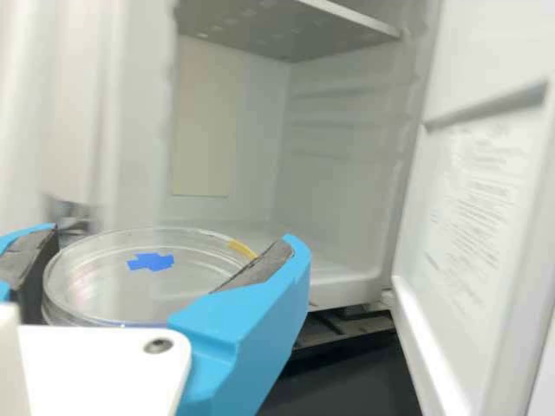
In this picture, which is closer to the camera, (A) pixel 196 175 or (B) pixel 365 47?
(B) pixel 365 47

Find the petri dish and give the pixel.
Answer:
[173,290]

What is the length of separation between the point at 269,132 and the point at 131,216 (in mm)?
378

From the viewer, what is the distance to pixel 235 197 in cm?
63.7

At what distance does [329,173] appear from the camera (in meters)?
0.54

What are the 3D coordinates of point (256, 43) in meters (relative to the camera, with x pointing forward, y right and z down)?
(0.512, -0.033, -0.222)

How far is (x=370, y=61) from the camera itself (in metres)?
0.46

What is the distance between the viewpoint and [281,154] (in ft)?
2.12

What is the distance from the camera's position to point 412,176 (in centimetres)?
41.2

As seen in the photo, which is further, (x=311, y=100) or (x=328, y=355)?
(x=311, y=100)

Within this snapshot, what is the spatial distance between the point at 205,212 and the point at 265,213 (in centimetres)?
10.7

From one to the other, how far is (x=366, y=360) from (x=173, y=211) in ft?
1.20

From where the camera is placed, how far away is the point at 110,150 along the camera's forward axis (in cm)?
27.6

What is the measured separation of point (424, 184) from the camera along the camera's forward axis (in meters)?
0.36

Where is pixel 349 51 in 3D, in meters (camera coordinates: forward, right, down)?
(0.495, 0.090, -0.204)

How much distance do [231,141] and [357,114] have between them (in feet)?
0.71

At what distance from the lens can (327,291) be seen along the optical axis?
41.8 cm

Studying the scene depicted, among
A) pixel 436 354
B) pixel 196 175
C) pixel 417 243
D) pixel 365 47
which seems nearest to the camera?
pixel 436 354
